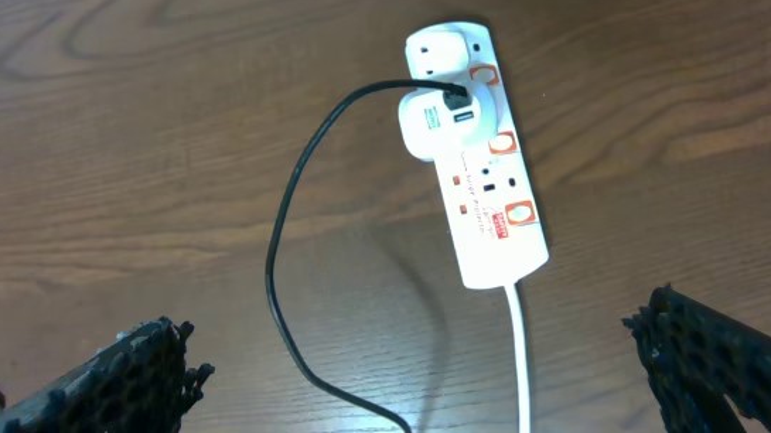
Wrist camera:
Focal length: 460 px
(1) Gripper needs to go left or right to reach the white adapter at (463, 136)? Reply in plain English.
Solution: In the photo, the white adapter at (463, 136) is found to the right of the gripper.
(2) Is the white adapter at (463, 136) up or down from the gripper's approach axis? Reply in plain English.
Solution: In the gripper's frame, the vertical direction toward the white adapter at (463, 136) is down.
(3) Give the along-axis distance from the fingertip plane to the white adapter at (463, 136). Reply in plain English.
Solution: The approach depth from the fingertips to the white adapter at (463, 136) is about 23.4 cm.
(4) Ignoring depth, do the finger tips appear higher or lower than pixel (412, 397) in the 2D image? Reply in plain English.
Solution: In the 2D image, the finger tips appear higher than pixel (412, 397).
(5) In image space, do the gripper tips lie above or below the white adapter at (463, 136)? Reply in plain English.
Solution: In the shot, the gripper tips are below the white adapter at (463, 136).
